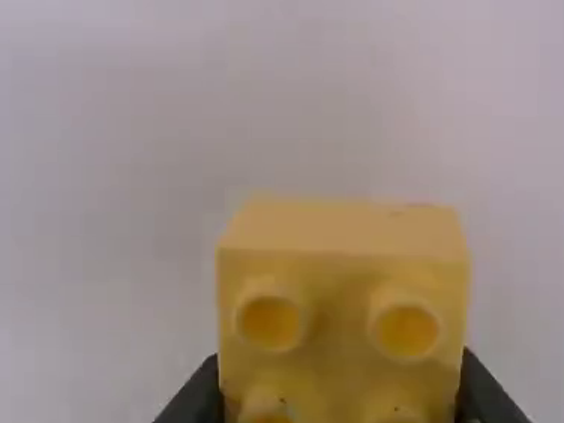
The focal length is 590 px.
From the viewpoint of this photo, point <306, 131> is 142 mm away.
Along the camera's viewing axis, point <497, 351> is 147 mm out.
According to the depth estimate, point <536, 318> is 145 mm from the camera.
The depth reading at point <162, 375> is 158 mm.
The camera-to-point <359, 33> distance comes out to 136 mm.
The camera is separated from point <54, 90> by 147 mm.
